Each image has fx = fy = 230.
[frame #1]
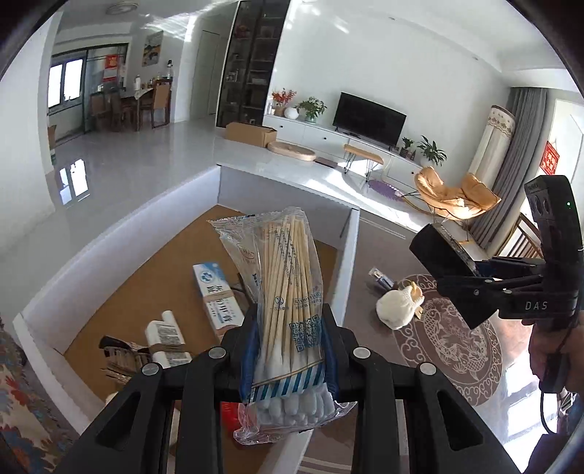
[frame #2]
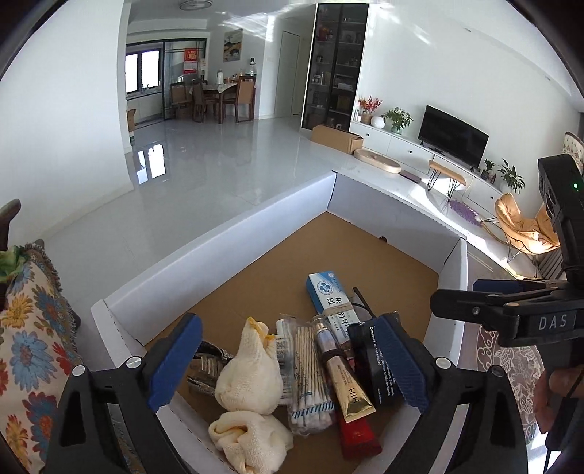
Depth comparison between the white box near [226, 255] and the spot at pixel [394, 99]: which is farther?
It would be the spot at pixel [394, 99].

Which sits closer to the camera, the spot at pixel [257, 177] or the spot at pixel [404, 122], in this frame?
Looks like the spot at pixel [257, 177].

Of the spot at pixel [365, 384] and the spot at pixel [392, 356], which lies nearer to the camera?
the spot at pixel [392, 356]

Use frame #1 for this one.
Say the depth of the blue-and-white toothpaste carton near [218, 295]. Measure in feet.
It's roughly 1.0 feet from the lens.

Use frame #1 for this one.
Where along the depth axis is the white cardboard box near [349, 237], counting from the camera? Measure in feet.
Approximately 1.1 feet.

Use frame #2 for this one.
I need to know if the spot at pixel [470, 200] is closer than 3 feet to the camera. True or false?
false

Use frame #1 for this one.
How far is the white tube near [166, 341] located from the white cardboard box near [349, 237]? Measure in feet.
Around 0.9 feet.

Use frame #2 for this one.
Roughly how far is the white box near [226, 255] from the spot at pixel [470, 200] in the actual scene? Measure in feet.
I get 9.8 feet.

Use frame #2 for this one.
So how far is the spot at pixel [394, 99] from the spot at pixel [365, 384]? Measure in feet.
About 10.6 feet apart.

